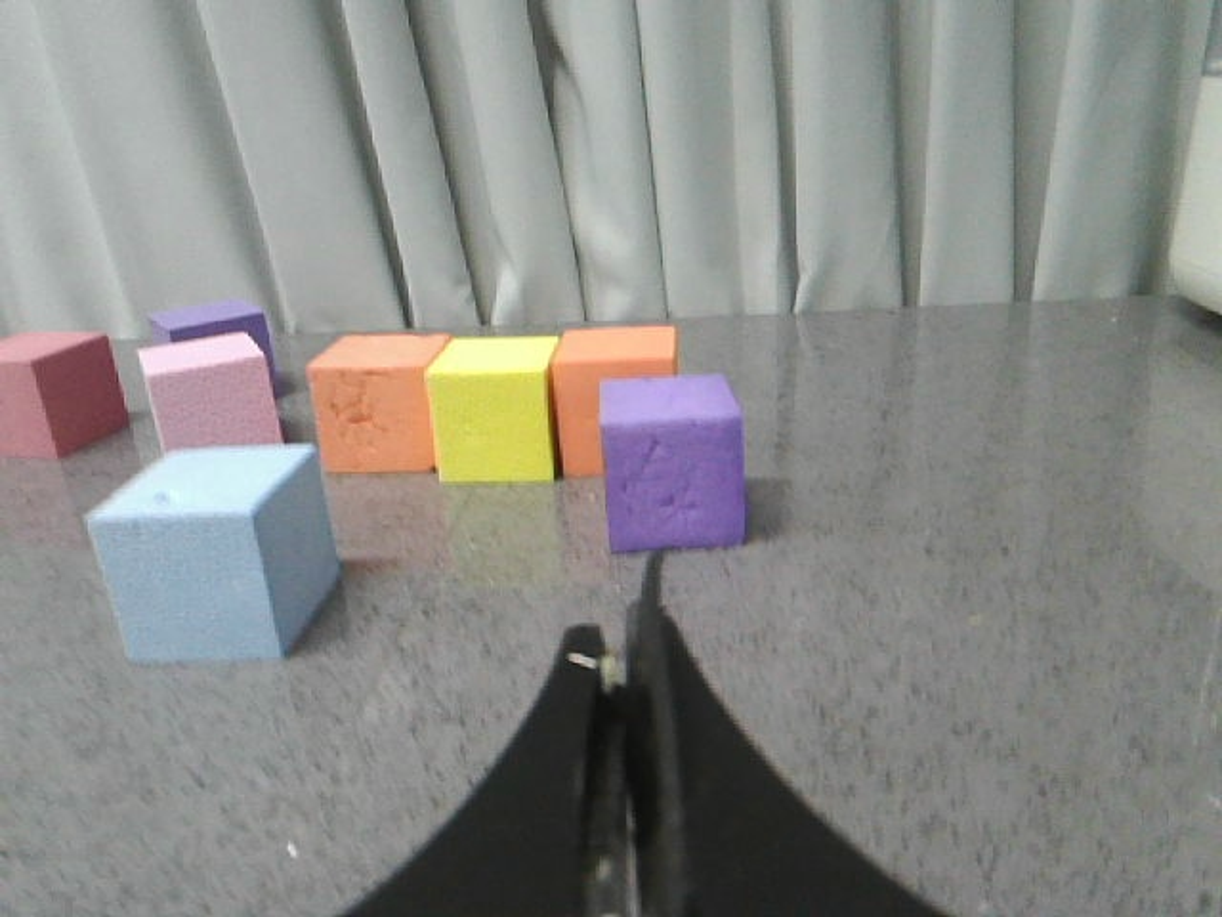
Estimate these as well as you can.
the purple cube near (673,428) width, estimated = 5.6cm
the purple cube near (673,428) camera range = 38.0cm
